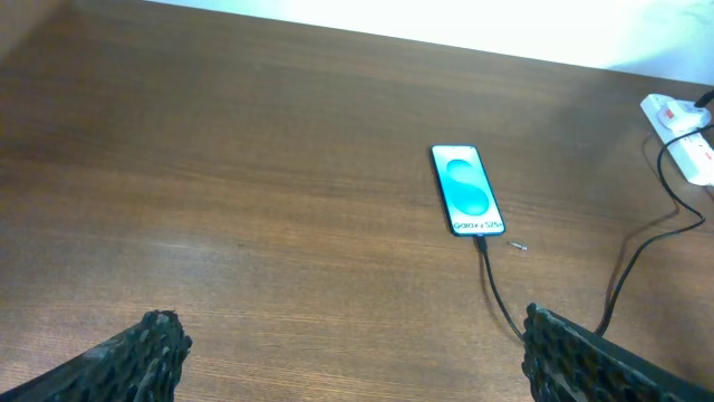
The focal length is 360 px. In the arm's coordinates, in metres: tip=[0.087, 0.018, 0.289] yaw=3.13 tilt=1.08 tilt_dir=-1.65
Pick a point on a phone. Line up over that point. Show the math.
Phone: at (466, 193)
Where the gripper would land: below the image
Error right in the image ≈ 0.194 m
Error up in the image ≈ 0.280 m
Image right, in the arm's axes = (cos(yaw), sin(yaw)) = (cos(3.13), sin(3.13)) = (-1.000, 0.012)
Image up, in the arm's axes = (-sin(yaw), cos(yaw)) = (-0.012, -1.000)
Move = error right × image right + error up × image up = 0.194 × (-1.000, 0.012) + 0.280 × (-0.012, -1.000) = (-0.197, -0.278) m
Target = tip + move = (0.087, 0.018) + (-0.197, -0.278) = (-0.110, -0.260) m
Distance to move = √((-0.197)² + (-0.278)²) = 0.341 m
Lined up before the move (within 0.02 m)? 0.341 ≥ 0.02, so no
